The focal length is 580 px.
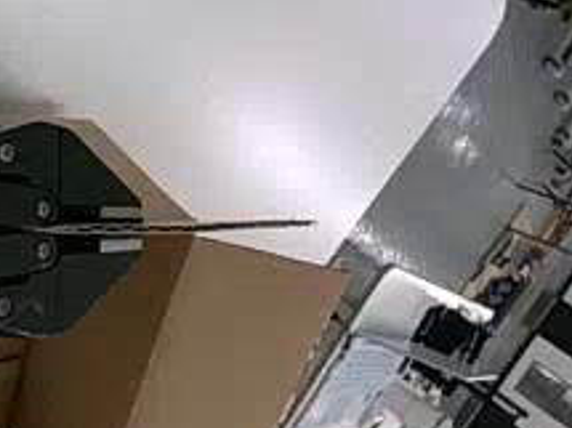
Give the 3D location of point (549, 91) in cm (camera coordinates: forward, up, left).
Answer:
(343.5, 77.6, -165.5)

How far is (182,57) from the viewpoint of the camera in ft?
1.20

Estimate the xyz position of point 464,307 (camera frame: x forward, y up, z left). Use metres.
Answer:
(1.532, -0.257, -0.492)

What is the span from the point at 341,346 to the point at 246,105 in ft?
2.52

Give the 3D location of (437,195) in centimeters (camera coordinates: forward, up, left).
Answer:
(309.1, 10.4, -83.7)

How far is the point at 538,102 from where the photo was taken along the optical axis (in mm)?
3403

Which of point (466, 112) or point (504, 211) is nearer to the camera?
point (466, 112)

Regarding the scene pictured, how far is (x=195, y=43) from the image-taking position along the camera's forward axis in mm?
367

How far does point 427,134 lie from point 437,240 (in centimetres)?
97.9

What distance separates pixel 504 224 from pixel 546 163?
0.58 metres

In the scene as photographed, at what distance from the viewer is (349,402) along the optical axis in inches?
50.33

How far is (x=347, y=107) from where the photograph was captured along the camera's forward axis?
19.83 inches

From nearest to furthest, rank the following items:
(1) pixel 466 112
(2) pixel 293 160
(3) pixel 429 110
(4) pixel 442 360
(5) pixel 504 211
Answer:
1. (2) pixel 293 160
2. (3) pixel 429 110
3. (4) pixel 442 360
4. (1) pixel 466 112
5. (5) pixel 504 211

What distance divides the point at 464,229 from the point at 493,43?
1.42 metres

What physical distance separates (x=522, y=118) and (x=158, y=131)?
3.39 meters

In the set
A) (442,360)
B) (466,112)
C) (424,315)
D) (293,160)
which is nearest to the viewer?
(293,160)

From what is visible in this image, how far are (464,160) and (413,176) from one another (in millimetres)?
498

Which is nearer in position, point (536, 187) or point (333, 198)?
point (333, 198)

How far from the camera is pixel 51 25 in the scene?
1.003ft

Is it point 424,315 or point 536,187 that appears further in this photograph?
point 536,187

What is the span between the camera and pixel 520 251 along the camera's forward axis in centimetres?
484.0

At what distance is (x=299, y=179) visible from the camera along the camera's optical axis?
51.0 cm

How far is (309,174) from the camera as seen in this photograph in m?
0.52
